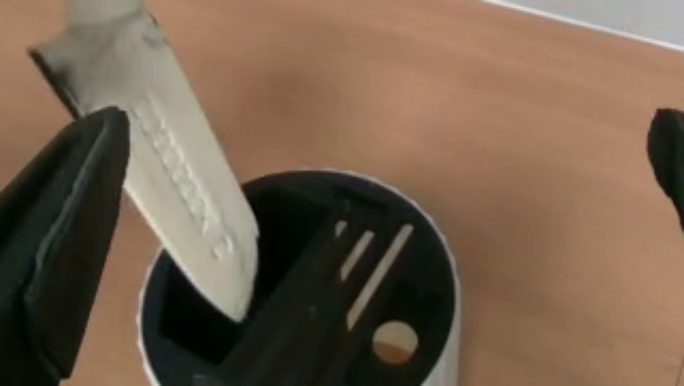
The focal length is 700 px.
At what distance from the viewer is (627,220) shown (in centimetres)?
58.6

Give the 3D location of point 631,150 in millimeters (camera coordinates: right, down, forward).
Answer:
(266, -40, 633)

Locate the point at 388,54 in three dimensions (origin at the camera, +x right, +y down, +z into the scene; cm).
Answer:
(5.1, -15.3, 75.5)

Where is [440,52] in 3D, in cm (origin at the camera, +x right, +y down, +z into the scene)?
(10.7, -15.5, 75.2)

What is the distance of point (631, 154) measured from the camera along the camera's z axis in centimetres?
63.0

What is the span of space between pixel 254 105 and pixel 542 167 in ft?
0.97

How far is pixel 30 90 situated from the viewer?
2.501ft

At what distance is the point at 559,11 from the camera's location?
0.73m

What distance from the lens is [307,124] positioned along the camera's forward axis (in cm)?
69.1

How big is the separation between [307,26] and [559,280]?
0.41 m

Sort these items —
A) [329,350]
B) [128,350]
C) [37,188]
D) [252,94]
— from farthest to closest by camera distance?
[252,94] > [128,350] > [329,350] > [37,188]

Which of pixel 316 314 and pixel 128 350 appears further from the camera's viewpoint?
pixel 128 350

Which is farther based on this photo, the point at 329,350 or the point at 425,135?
the point at 425,135

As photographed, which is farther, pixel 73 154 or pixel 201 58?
pixel 201 58

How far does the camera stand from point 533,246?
0.57 metres

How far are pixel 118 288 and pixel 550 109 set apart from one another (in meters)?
0.43

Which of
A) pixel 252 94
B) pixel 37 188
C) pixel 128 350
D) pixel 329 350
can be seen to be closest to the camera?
pixel 37 188

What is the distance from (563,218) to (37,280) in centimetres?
55.5

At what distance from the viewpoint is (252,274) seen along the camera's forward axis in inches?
13.11

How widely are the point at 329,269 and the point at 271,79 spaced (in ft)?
1.44

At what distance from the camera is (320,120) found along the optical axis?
69.5cm

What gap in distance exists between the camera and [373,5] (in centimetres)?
81.6

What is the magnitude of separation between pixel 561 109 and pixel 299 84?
270mm
